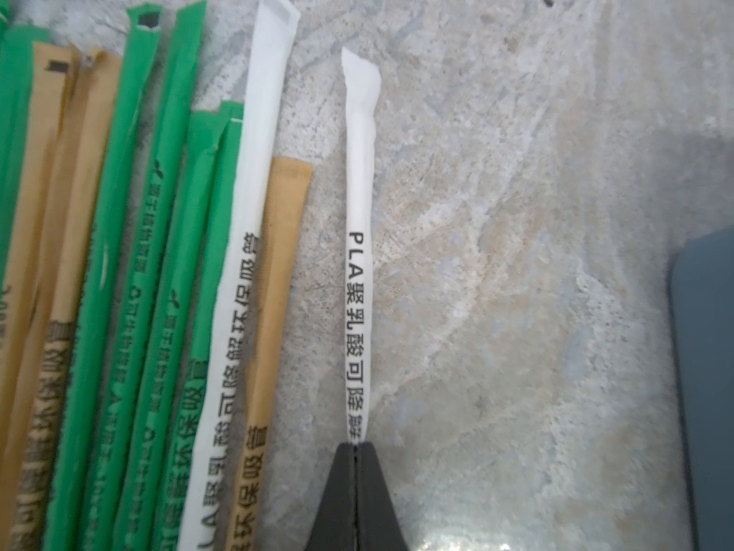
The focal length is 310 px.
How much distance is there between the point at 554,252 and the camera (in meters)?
0.116

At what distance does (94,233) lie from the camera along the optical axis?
0.295 feet

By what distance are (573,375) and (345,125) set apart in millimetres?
116

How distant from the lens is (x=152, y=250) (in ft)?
0.300

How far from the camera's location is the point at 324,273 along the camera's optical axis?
0.103m

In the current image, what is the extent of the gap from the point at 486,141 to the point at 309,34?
2.96 inches

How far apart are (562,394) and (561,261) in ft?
0.144

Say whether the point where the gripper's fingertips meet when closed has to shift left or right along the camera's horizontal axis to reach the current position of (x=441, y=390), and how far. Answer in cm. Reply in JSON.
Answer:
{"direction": "right", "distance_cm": 2.8}

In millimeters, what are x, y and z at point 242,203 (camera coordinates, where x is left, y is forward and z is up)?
(39, 95, 21)

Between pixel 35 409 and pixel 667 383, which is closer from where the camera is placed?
pixel 35 409

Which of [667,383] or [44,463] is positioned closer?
[44,463]

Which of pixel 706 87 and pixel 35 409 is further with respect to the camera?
pixel 706 87

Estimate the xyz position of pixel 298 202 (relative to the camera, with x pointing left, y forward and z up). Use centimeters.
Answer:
(2.3, 10.1, 2.2)

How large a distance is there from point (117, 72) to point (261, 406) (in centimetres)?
11.1

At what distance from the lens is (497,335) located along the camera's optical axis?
0.357 feet

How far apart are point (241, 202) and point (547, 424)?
12.3 centimetres

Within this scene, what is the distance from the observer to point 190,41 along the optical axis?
0.102 meters

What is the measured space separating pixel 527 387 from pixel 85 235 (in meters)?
0.149

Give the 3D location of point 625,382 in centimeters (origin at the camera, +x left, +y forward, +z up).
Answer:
(-9.2, 11.3, -3.6)

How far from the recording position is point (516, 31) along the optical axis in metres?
0.125

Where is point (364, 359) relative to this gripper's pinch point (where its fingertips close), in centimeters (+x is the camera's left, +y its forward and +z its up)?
(-0.2, 0.4, 2.6)

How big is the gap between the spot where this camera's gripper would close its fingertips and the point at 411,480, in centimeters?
2.0

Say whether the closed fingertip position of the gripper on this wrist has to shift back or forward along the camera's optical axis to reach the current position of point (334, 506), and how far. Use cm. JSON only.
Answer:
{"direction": "back", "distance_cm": 2.7}

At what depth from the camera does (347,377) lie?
9.8cm

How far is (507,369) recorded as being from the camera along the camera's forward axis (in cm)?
10.8
